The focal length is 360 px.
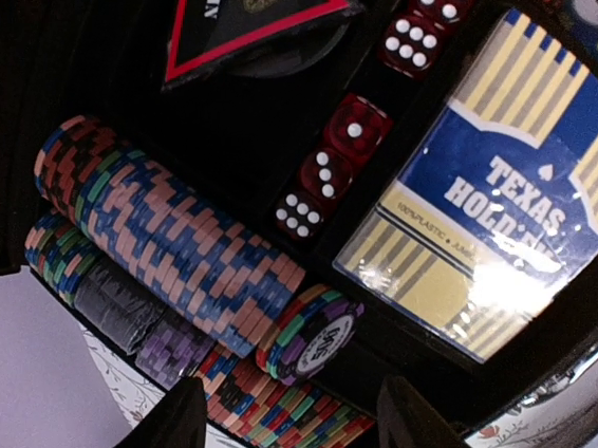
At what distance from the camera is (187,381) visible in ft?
0.286

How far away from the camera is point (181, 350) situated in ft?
0.401

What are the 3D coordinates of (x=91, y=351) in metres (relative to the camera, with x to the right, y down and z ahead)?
(-0.144, 0.090, 0.213)

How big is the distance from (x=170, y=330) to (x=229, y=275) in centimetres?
4.3

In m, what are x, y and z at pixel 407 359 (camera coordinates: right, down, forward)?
(0.045, 0.056, 0.137)

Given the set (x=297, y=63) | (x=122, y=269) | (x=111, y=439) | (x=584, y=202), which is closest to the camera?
(x=584, y=202)

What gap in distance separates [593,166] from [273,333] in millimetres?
104

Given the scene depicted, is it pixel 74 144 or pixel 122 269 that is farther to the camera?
pixel 122 269

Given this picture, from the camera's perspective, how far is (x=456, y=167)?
8.7 centimetres

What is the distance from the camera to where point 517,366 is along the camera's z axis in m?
0.099

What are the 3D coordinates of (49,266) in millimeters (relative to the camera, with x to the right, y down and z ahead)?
(-103, 18, 123)

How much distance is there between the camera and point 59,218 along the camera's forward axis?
0.419 ft

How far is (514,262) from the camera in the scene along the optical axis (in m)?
0.092

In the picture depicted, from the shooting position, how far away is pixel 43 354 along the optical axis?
20.2cm

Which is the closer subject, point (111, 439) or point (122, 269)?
point (122, 269)

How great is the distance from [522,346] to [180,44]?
5.79 inches

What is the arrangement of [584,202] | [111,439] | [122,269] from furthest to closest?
[111,439] > [122,269] > [584,202]

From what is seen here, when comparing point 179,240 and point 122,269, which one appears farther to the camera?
point 122,269

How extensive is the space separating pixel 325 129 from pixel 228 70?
36mm

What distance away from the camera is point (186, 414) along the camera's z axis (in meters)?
0.080

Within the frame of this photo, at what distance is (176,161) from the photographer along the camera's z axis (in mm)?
115

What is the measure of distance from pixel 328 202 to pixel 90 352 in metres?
0.210

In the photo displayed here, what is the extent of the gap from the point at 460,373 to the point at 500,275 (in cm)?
5.1
